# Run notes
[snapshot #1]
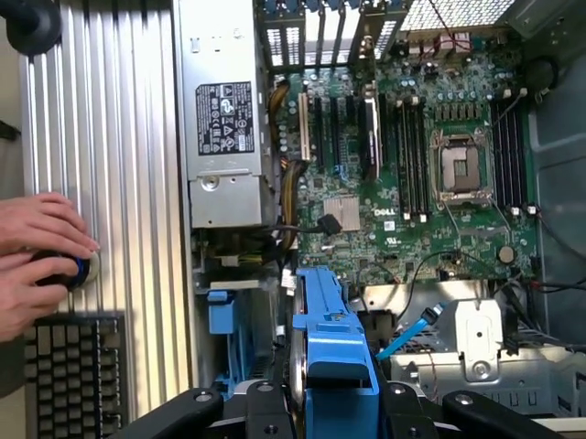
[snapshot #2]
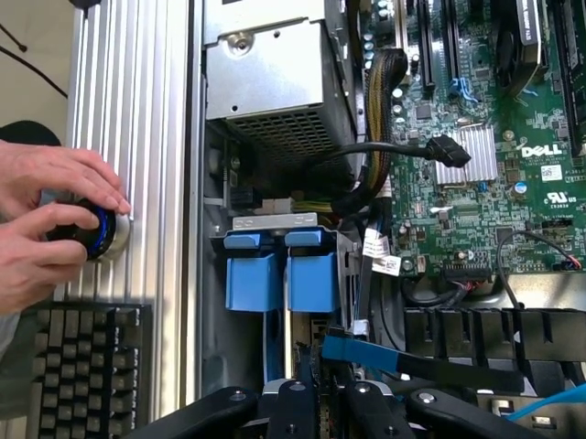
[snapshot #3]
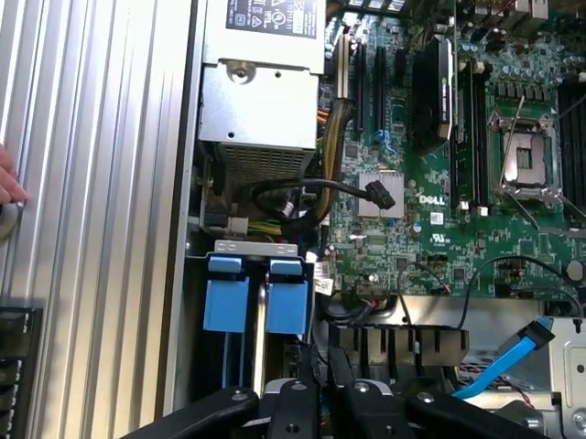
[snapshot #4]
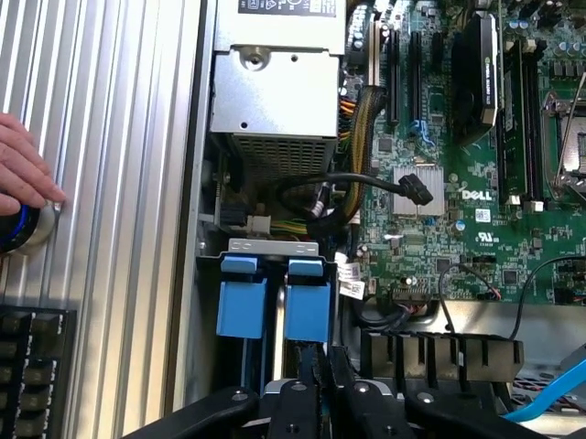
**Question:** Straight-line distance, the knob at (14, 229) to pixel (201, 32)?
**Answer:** 25.7 centimeters

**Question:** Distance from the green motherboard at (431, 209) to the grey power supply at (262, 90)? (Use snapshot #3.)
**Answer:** 23.0 centimeters

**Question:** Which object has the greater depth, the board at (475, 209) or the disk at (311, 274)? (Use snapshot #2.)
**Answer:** the board

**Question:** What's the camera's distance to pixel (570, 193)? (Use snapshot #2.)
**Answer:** 26.7 centimeters

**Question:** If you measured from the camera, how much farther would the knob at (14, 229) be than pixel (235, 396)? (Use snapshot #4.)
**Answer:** 20.6 centimeters

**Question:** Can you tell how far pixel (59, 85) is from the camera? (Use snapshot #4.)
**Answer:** 36.4 centimeters

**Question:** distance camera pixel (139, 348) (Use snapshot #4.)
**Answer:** 32.8 centimeters

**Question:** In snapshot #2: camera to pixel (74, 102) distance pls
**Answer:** 44.3 centimeters

